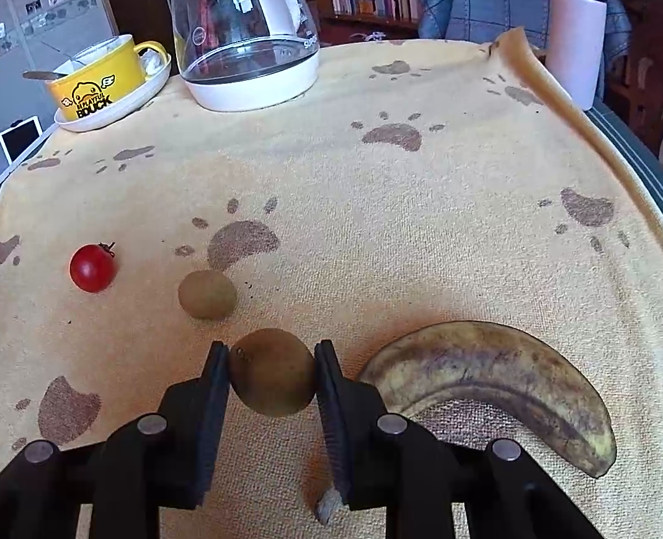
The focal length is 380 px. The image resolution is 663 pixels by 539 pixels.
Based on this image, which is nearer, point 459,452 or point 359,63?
point 459,452

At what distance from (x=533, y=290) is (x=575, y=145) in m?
0.177

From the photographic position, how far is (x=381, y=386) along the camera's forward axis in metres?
0.138

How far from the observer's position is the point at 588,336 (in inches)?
6.28

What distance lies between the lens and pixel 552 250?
0.198 metres

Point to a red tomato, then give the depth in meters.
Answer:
(92, 267), 0.192 meters

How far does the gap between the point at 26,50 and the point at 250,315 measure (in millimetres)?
3714

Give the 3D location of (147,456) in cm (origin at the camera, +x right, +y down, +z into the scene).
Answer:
(-3.6, 4.0, 6.6)

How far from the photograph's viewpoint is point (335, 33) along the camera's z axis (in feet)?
4.759

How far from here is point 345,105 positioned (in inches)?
12.80

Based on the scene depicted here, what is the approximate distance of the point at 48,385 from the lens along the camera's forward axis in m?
0.161

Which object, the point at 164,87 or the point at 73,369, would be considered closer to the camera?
the point at 73,369

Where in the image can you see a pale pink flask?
[578, 31]

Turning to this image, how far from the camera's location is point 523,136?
273 millimetres

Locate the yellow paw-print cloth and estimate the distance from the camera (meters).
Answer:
[399, 218], 0.223 meters

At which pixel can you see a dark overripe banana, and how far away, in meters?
(492, 372), 0.132 meters

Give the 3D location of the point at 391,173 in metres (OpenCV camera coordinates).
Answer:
(0.042, -0.064, 0.250)

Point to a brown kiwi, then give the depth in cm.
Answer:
[273,371], 10.8 cm

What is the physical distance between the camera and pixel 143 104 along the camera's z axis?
0.397m

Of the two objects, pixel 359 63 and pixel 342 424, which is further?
pixel 359 63

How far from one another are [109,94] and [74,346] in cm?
34.3

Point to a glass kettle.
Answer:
(244, 25)

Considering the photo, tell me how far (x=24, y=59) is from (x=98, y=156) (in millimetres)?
3446
